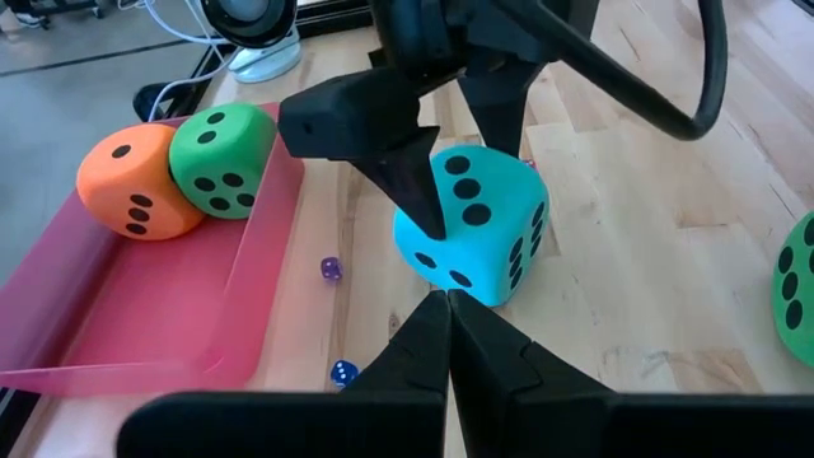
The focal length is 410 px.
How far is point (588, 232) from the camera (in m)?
0.32
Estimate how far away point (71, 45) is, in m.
3.16
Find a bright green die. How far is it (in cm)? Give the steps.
Position in the image: (224, 138)
Edges: (201, 209), (235, 103)
Span in pixels = sqrt((235 - 201)^2 + (209 - 103)^2) = 111 px
Physical span ≈ 9.9 cm
Distance = focal length * physical span / span in pixels = 410 * 9.9 / 111 = 36.6 cm
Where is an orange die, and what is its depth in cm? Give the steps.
Position in the image: (131, 196)
Edges: (117, 132), (152, 240)
Span in pixels = sqrt((152 - 117)^2 + (240 - 132)^2) = 114 px
Physical span ≈ 10.1 cm
Distance = focal length * physical span / span in pixels = 410 * 10.1 / 114 = 36.3 cm
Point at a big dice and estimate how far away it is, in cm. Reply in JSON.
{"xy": [492, 195], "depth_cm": 25.1}
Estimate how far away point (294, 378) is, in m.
0.28
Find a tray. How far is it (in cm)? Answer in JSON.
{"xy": [134, 316], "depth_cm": 34.3}
